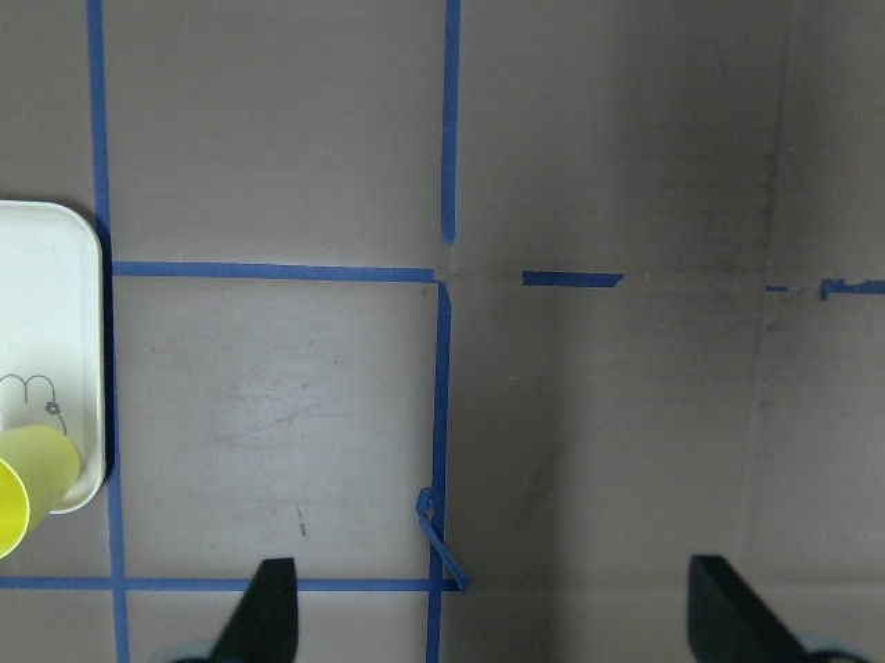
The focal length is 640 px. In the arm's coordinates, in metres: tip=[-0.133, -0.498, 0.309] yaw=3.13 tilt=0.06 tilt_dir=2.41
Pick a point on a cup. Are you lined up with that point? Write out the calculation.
Cup: pixel (38, 459)
Going straight down, the gripper lands at: (445, 352)
Offset right in the picture ≈ -0.267 m
Offset up in the picture ≈ -0.056 m
Picture right, in the arm's axes = (cos(yaw), sin(yaw)) = (cos(3.13), sin(3.13)) = (-1.000, 0.012)
Picture up, in the arm's axes = (-sin(yaw), cos(yaw)) = (-0.012, -1.000)
Move = offset right × picture right + offset up × picture up = -0.267 × (-1.000, 0.012) + (-0.056) × (-0.012, -1.000) = (0.268, 0.053) m
Target = tip + move = (-0.133, -0.498) + (0.268, 0.053) = (0.135, -0.445) m
Length of the move = √(0.268² + 0.053²) = 0.273 m
Lined up (within 0.02 m)? 0.273 ≥ 0.02, so no
